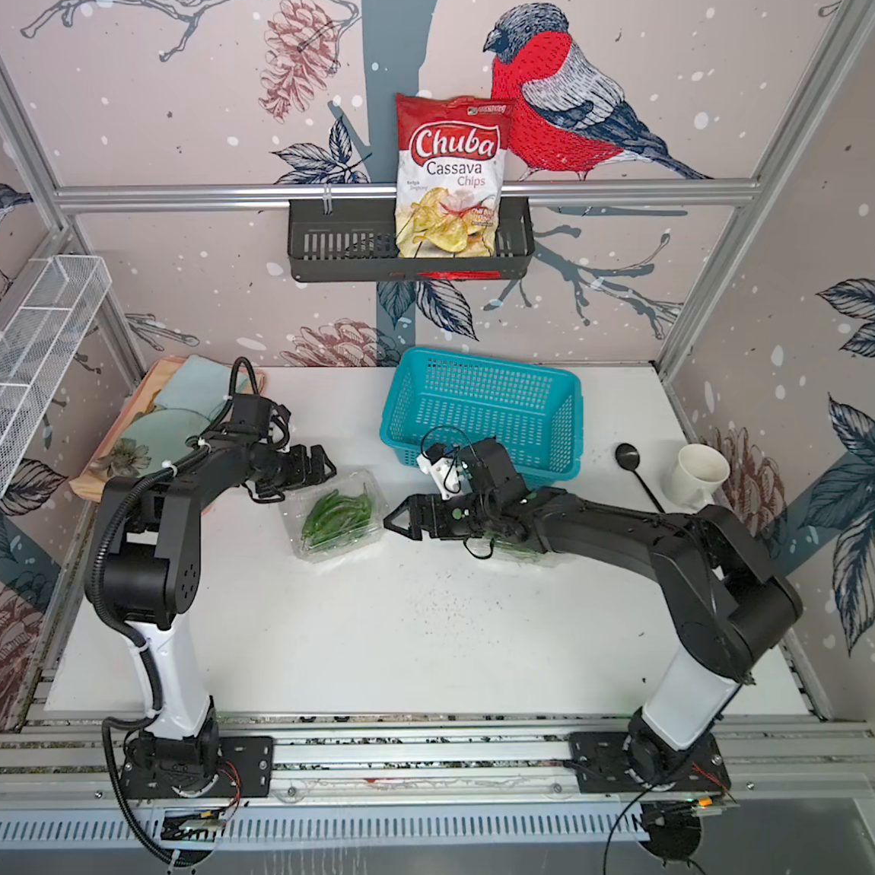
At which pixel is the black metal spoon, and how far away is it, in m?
(625, 454), 1.054 m
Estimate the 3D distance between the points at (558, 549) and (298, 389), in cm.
69.4
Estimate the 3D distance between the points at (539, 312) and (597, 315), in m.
0.124
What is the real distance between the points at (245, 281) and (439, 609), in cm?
71.7
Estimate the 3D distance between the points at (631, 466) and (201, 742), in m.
0.854
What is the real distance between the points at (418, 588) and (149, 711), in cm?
44.6
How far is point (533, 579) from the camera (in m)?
0.924
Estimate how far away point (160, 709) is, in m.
0.596
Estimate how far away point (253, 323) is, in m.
1.180
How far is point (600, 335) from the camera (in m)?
1.212
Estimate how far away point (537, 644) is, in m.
0.858
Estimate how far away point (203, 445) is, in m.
0.670
